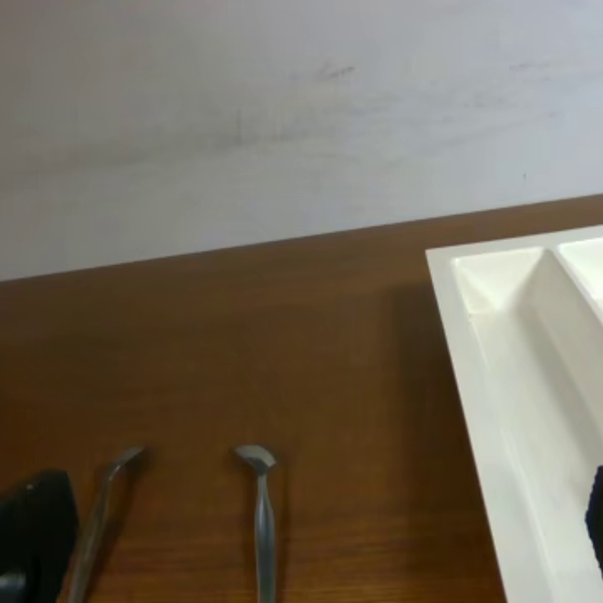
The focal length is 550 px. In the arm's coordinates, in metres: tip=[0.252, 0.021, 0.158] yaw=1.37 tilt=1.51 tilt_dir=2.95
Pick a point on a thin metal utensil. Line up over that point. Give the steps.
Thin metal utensil: at (97, 516)
Where the gripper would land: below the picture
Error right in the picture ≈ -0.169 m
Error up in the picture ≈ 0.144 m
Picture right, in the arm's axes = (cos(yaw), sin(yaw)) = (cos(1.37), sin(1.37)) = (0.199, 0.980)
Picture up, in the arm's axes = (-sin(yaw), cos(yaw)) = (-0.980, 0.199)
Move = error right × picture right + error up × picture up = -0.169 × (0.199, 0.980) + 0.144 × (-0.980, 0.199) = (-0.175, -0.137) m
New position = tip + move = (0.252, 0.021) + (-0.175, -0.137) = (0.077, -0.116) m
Length of the move = √((-0.175)² + (-0.137)²) = 0.222 m
Lined up to begin with (within 0.02 m)? 0.222 ≥ 0.02, so no
